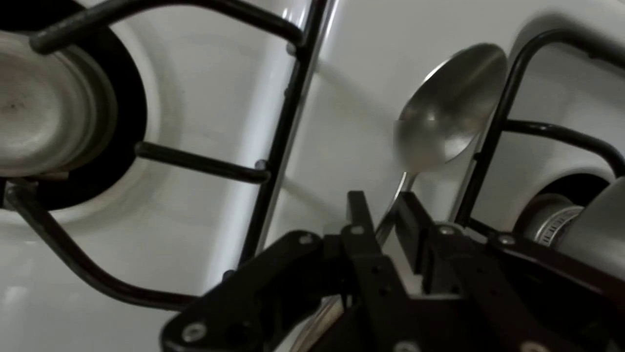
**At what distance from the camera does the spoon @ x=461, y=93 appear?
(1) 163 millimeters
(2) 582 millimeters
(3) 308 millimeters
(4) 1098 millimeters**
(1) 163 millimeters

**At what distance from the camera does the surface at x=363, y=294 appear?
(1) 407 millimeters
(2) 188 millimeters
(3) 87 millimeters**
(3) 87 millimeters

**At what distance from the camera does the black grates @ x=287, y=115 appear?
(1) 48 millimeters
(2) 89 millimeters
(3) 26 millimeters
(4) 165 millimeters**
(4) 165 millimeters

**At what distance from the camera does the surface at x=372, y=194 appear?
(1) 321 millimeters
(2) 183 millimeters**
(2) 183 millimeters

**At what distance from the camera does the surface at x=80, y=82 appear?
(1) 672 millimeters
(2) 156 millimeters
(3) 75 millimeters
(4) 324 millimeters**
(2) 156 millimeters

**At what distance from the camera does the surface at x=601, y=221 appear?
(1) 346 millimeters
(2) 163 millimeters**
(2) 163 millimeters

